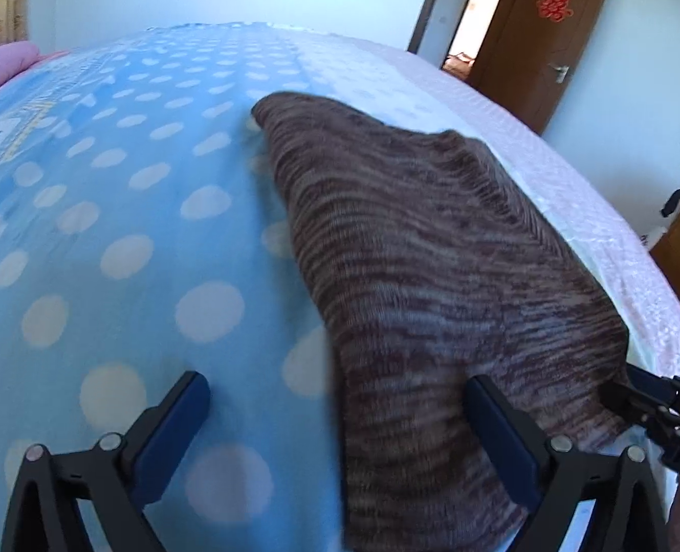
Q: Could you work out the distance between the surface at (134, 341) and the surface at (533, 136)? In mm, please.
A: About 806 millimeters apart.
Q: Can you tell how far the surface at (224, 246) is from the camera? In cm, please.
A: It's roughly 14.7 centimeters from the lens.
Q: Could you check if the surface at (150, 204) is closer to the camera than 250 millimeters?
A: Yes
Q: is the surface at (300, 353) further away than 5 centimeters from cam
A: Yes
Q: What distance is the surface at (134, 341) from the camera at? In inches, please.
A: The depth is 4.2 inches.
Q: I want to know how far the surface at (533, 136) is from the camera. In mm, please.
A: Estimated at 582 millimeters.
